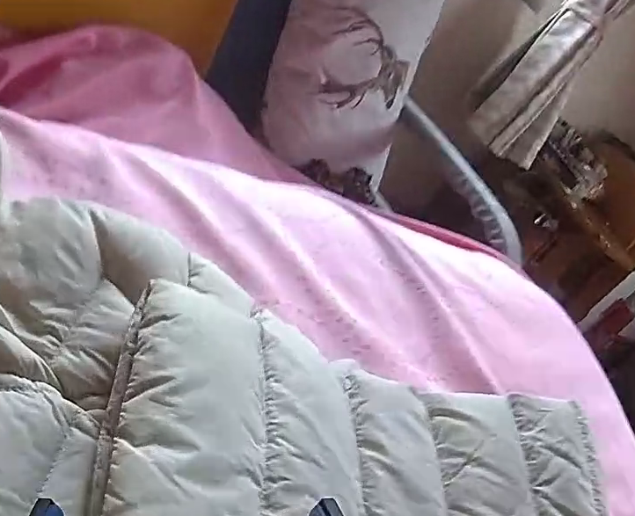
Is pixel 155,275 at less than 0.1 m from the camera? Yes or no?

No.

Is pixel 616,153 at less than 4 m from the camera? Yes or no?

Yes.

Is pixel 522,337 at less than 0.23 m from the camera? Yes or no?

No.

Is pixel 411,511 at less than 0.3 m from the camera? Yes or no?

Yes.

Is pixel 81,457 at less than 0.3 m from the camera? Yes or no?

Yes.

Is pixel 553,208 at less than 0.9 m from the camera? Yes or no?

No.

